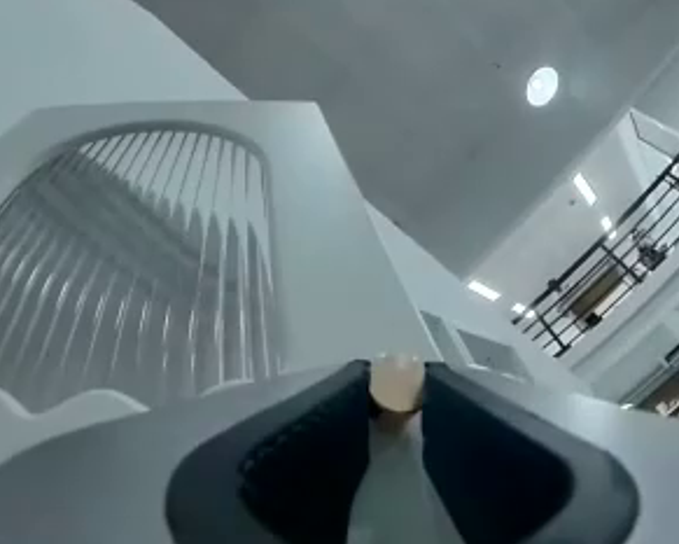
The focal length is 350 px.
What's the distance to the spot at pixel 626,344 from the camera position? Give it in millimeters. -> about 3263 mm
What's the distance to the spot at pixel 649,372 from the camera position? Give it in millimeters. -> about 5502 mm
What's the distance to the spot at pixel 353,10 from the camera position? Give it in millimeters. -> about 3567 mm
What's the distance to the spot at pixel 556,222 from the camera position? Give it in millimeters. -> about 6092 mm
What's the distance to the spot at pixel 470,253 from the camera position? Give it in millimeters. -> about 6386 mm
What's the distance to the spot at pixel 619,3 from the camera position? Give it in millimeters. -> about 3415 mm
